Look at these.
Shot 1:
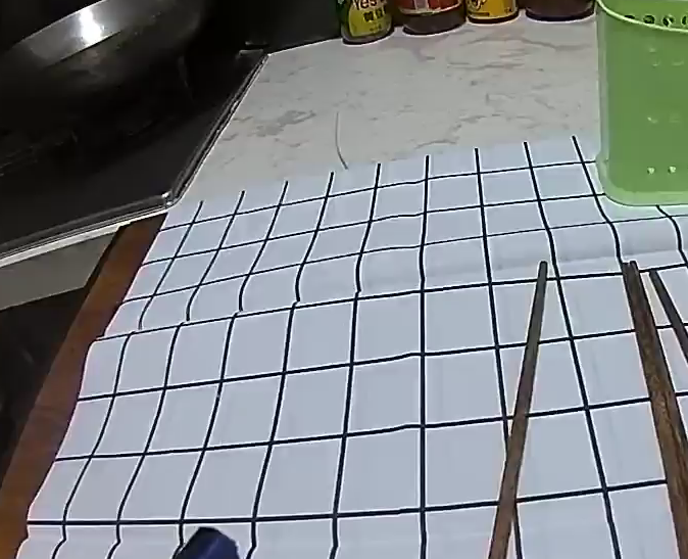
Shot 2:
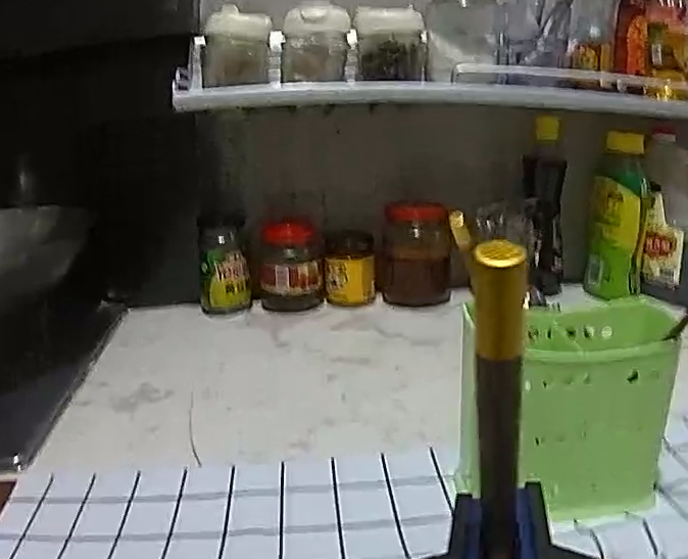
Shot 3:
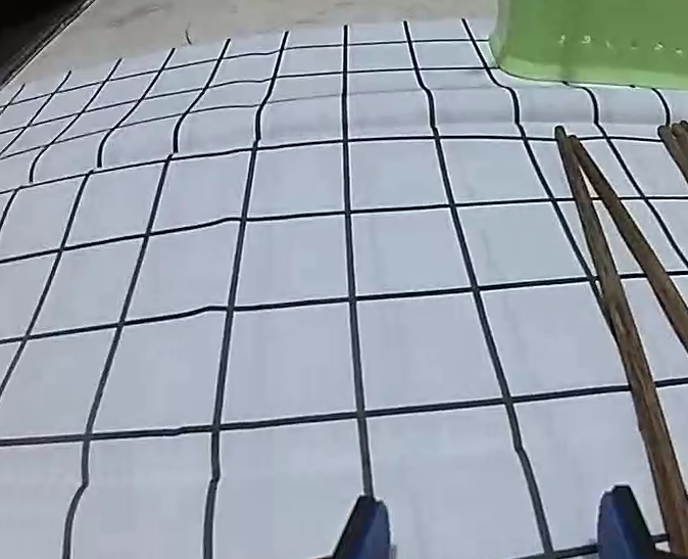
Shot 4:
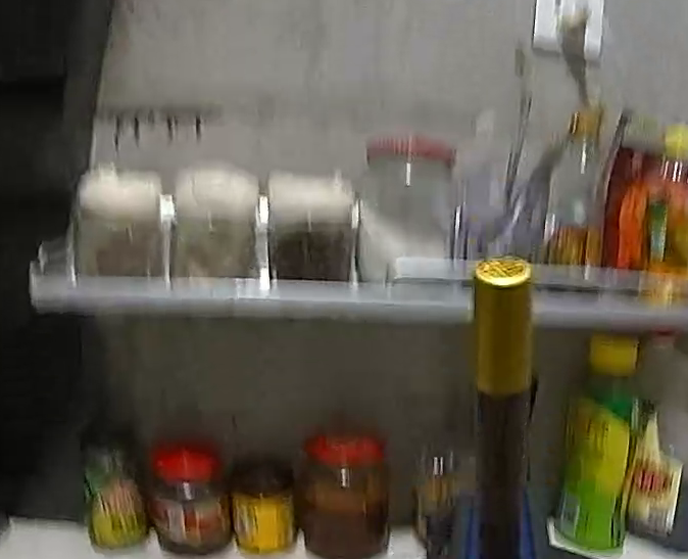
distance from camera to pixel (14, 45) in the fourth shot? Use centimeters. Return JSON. {"answer_cm": 56.0}
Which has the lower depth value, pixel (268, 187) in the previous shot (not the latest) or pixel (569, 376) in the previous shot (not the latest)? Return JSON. {"answer": "pixel (569, 376) in the previous shot (not the latest)"}
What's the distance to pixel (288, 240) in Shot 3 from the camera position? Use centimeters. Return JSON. {"answer_cm": 22.5}
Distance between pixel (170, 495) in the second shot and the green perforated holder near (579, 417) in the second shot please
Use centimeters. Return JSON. {"answer_cm": 29.9}
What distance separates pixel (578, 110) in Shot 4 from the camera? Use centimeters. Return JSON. {"answer_cm": 67.3}
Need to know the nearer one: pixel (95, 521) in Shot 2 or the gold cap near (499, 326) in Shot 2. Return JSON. {"answer": "gold cap near (499, 326) in Shot 2"}
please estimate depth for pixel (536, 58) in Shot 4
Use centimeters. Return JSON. {"answer_cm": 66.5}
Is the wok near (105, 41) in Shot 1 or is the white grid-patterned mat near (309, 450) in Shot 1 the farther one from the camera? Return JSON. {"answer": "wok"}
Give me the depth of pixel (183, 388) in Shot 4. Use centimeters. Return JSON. {"answer_cm": 65.8}
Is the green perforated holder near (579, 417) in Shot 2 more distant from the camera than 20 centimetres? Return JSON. {"answer": true}
